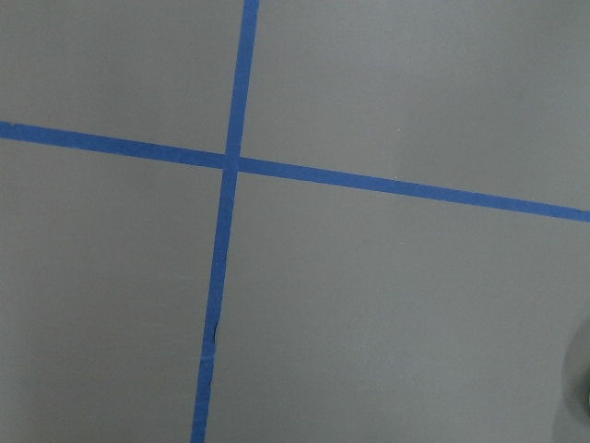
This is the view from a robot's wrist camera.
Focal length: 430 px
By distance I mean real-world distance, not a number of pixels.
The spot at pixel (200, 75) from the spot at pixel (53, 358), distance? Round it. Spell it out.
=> Twenty-one centimetres
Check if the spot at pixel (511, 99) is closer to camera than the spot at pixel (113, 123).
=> No
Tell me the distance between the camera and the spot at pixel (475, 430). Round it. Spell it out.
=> Thirty-seven centimetres
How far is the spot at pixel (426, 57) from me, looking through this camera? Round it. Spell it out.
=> Thirty-two centimetres
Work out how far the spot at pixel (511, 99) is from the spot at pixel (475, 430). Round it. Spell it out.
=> Twenty-eight centimetres
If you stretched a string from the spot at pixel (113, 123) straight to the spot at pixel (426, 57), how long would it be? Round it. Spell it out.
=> Twenty-three centimetres
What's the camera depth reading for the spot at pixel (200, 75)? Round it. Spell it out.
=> Twenty-eight centimetres
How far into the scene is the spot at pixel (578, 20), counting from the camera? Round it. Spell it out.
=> Thirty-five centimetres
